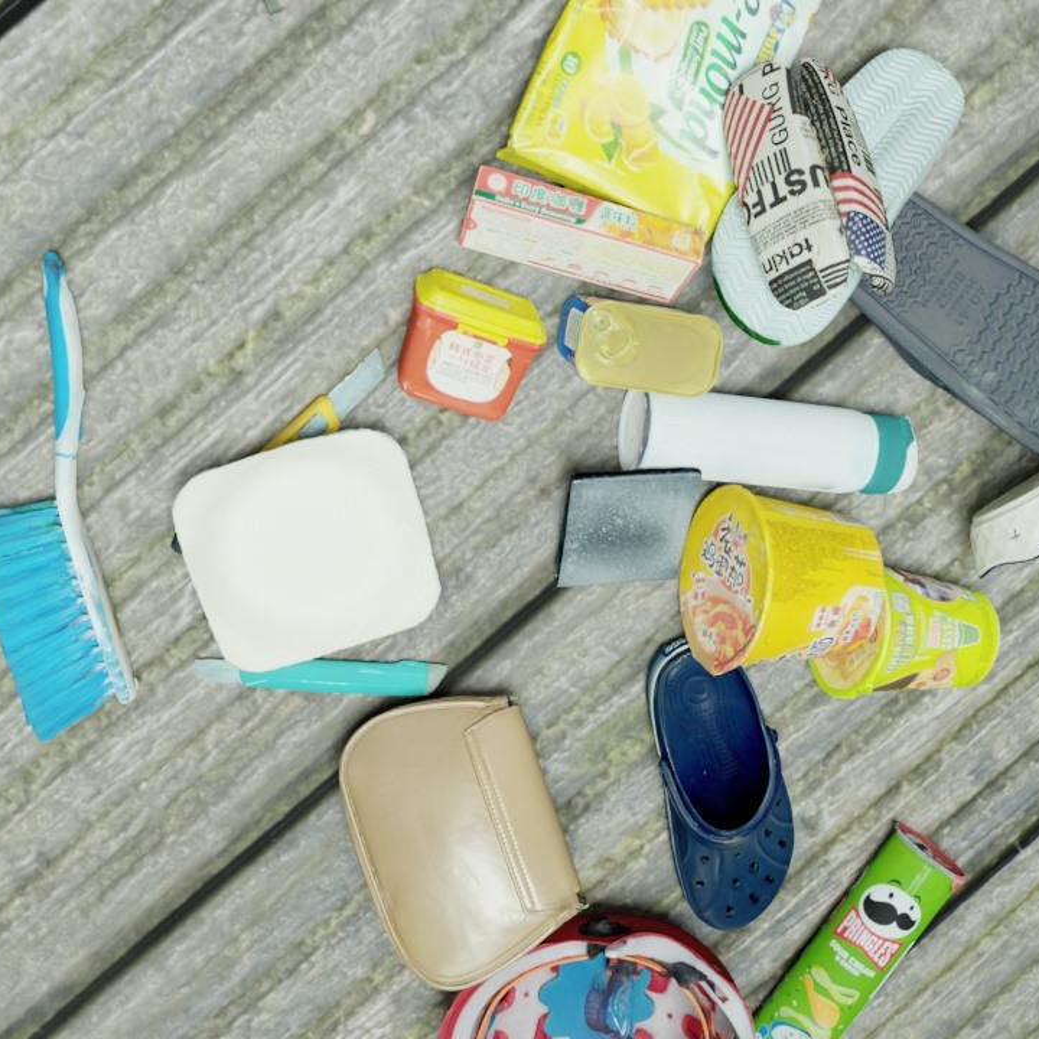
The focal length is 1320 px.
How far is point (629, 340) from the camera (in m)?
0.902
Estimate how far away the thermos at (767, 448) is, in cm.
98.8
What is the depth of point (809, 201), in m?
0.818
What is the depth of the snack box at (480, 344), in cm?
90.6
